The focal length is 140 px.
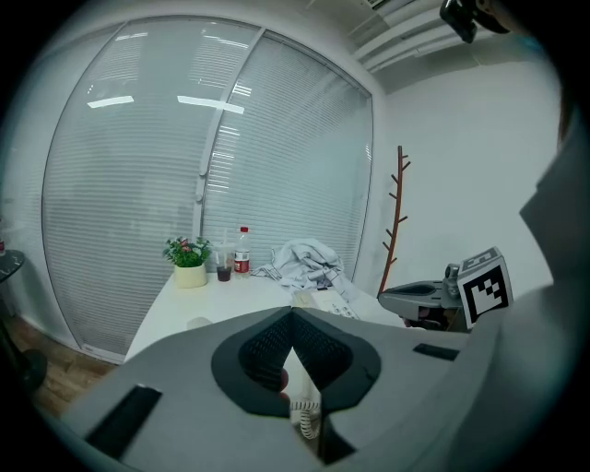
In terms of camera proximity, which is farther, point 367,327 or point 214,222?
point 214,222

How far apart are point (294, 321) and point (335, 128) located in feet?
3.504

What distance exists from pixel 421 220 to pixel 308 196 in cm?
89.1

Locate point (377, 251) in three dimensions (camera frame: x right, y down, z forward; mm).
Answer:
(757, 143, 1162)

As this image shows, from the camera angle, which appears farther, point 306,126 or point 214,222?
point 306,126

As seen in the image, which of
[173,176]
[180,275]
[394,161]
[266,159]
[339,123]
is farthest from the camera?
[394,161]

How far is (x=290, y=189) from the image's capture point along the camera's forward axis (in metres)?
0.707

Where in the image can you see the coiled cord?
(306,416)

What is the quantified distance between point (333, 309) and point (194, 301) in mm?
414

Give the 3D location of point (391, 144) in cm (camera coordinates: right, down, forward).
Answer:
(88.0, -83.6, 98.3)

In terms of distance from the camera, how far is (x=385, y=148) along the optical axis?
1030 mm

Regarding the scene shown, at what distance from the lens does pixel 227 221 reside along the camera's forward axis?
1.922 feet

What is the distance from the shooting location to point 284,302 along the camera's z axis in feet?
1.482

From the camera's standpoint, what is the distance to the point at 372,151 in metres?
0.979

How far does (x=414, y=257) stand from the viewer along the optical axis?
872 mm

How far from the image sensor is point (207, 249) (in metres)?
0.503

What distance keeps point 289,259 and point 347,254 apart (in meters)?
0.563

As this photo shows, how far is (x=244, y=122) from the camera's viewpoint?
531mm
